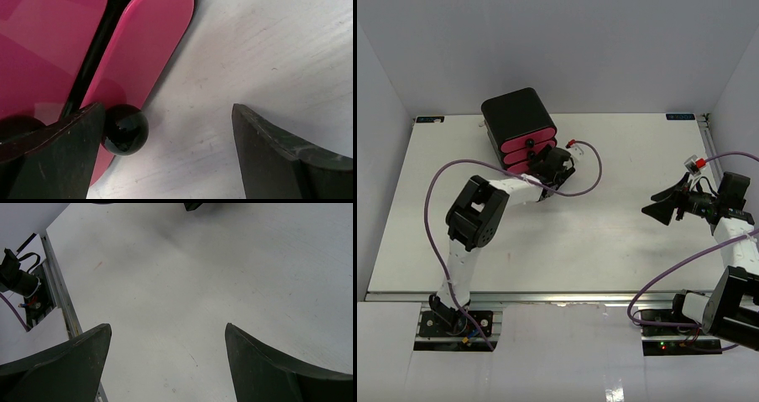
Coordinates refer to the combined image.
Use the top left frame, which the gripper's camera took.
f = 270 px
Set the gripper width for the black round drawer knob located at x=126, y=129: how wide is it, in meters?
Roughly 0.026 m.
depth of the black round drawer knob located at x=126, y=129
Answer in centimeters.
14.7 cm or so.
